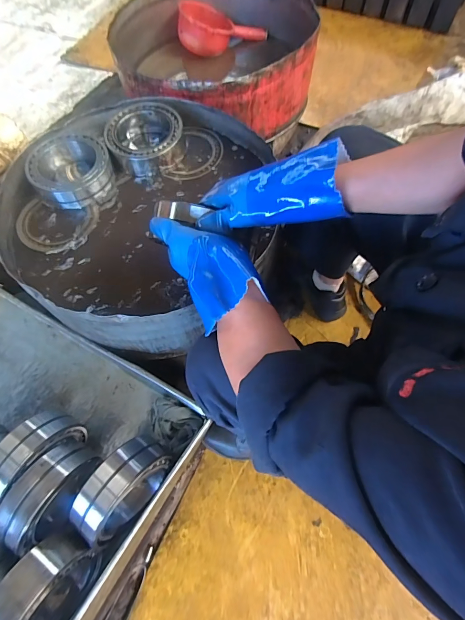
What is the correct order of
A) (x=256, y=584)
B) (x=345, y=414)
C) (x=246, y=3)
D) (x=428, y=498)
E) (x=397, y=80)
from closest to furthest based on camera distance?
1. (x=428, y=498)
2. (x=345, y=414)
3. (x=256, y=584)
4. (x=246, y=3)
5. (x=397, y=80)

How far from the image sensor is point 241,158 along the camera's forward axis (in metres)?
0.76

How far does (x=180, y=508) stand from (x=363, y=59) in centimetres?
164.2

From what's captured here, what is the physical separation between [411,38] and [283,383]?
66.72 inches

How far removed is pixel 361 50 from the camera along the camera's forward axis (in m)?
1.35

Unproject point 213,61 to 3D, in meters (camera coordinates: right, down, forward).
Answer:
(-0.060, -0.790, 1.089)

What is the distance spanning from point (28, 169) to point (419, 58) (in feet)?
4.85

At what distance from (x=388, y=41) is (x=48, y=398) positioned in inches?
68.43

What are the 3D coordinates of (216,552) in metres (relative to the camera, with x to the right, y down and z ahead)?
(-0.033, 0.501, 0.707)

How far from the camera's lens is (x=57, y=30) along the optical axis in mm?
1599

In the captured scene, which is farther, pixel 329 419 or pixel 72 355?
pixel 72 355

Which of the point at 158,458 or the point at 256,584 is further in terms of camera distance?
the point at 256,584

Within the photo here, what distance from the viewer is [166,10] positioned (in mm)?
1021

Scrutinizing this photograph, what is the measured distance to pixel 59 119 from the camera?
1.31 metres

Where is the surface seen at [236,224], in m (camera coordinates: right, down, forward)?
(0.005, -0.111, 0.442)

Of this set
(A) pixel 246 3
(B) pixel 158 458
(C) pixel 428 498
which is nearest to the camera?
(C) pixel 428 498

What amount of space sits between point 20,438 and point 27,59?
1.67 m

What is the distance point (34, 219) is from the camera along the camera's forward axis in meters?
0.74

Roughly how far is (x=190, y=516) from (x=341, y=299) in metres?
0.60

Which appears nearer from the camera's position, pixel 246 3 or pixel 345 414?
pixel 345 414

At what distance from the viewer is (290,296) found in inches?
37.22

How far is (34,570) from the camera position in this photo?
49.0 cm

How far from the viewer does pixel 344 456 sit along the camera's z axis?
0.23 m
